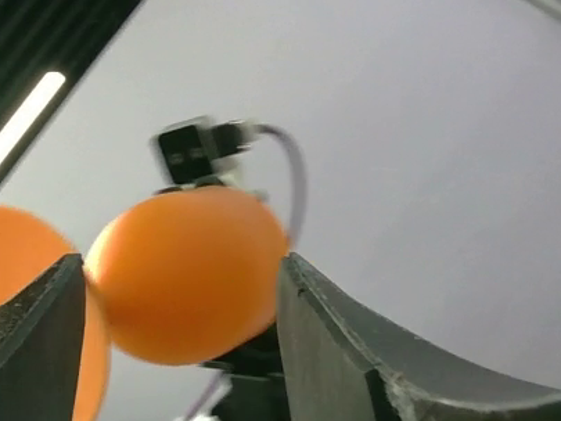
- proximity winner pixel <506, 244> vs pixel <40, 75>: Pixel <506, 244>
- pixel <71, 374> or pixel <345, 159> in front: Pixel <71, 374>
- pixel <38, 97> depth from viewpoint: 269.4 cm
- farther from lens, pixel <371, 263> or pixel <67, 87>: Pixel <67, 87>
